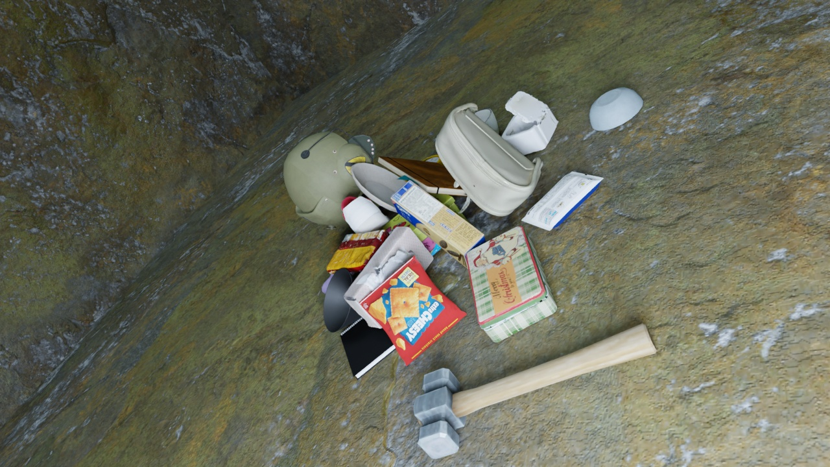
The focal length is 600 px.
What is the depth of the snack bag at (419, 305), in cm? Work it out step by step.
Edges: (386, 280), (436, 340)
Real span ≈ 13.5 cm
Span in the image = √((436 − 386)² + (340 − 280)²) = 78 px
Depth = focal length × real span / span in the image = 600 × 13.5 / 78 = 103.8 cm
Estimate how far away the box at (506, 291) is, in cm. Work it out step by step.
Edges: (484, 243), (527, 326)
Real span ≈ 15.1 cm
Span in the image = √((527 − 484)² + (326 − 243)²) = 93 px
Depth = focal length × real span / span in the image = 600 × 15.1 / 93 = 97.4 cm
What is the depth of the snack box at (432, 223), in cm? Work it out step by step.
Edges: (398, 190), (472, 248)
Real span ≈ 17.8 cm
Span in the image = √((472 − 398)² + (248 − 190)²) = 94 px
Depth = focal length × real span / span in the image = 600 × 17.8 / 94 = 113.6 cm
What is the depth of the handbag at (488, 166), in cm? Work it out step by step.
Edges: (443, 124), (529, 196)
Real span ≈ 22.0 cm
Span in the image = √((529 − 443)² + (196 − 124)²) = 112 px
Depth = focal length × real span / span in the image = 600 × 22.0 / 112 = 117.9 cm
